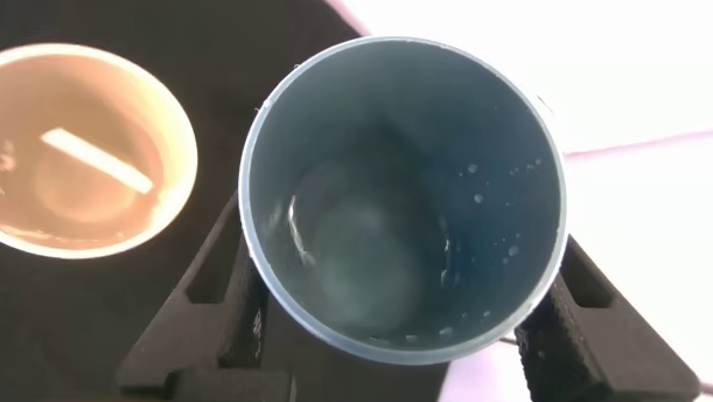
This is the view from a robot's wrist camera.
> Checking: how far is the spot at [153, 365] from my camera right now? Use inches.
It's 2.5 in away.
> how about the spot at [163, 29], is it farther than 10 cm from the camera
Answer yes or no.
yes
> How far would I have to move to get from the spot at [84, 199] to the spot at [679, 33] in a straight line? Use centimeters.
I get 42.8 cm.
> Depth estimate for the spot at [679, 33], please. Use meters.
I'd estimate 0.287 m.
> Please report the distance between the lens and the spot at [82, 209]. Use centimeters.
The depth is 21.5 cm.
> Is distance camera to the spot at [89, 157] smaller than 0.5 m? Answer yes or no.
yes
